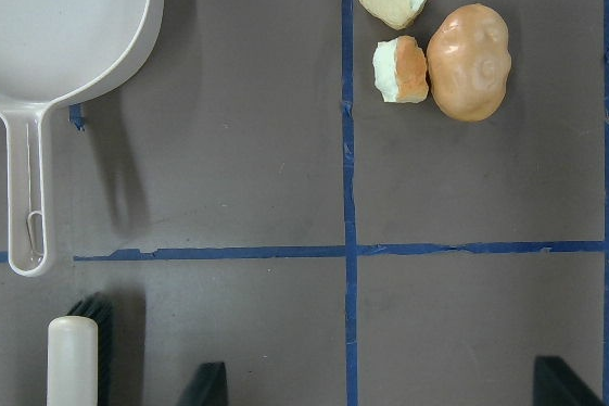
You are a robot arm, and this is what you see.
Along the gripper's forward direction, how far do the fingertips have left to the brush handle near x=72, y=345?
232mm.

The brush handle near x=72, y=345 is on the left or the right of the end effector?
left

